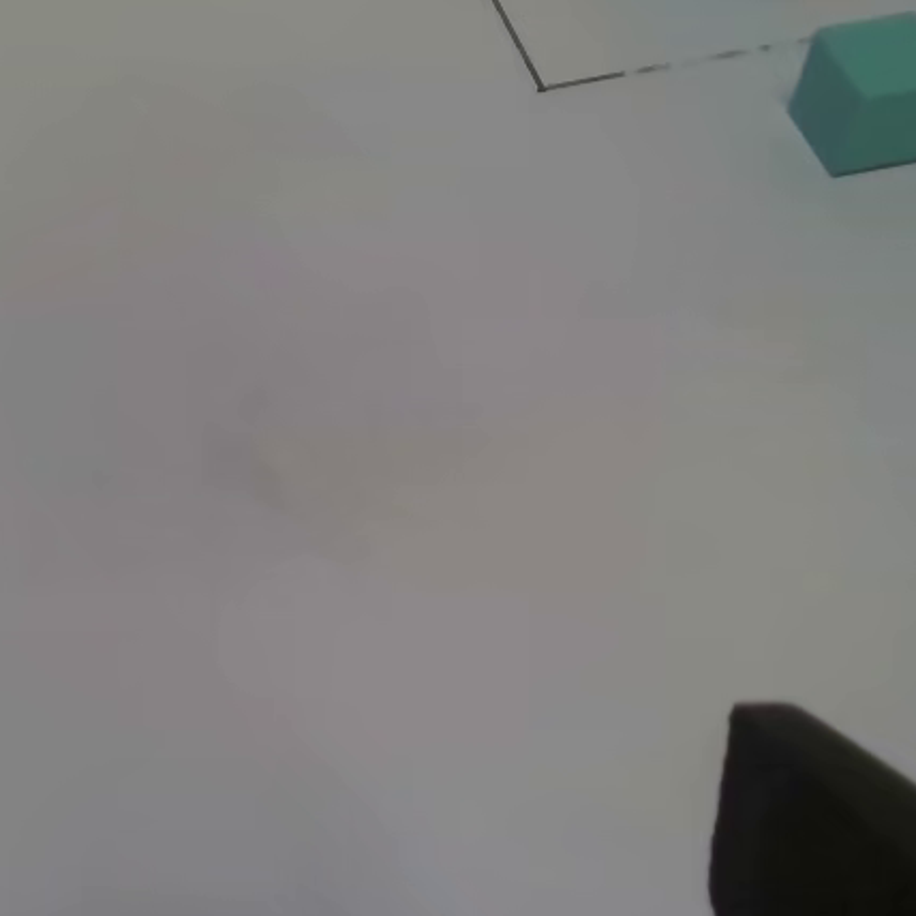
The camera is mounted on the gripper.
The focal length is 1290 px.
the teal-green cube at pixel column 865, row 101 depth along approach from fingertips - 14.6 in
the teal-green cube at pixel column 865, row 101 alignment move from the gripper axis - 8.3 in right and 0.0 in up
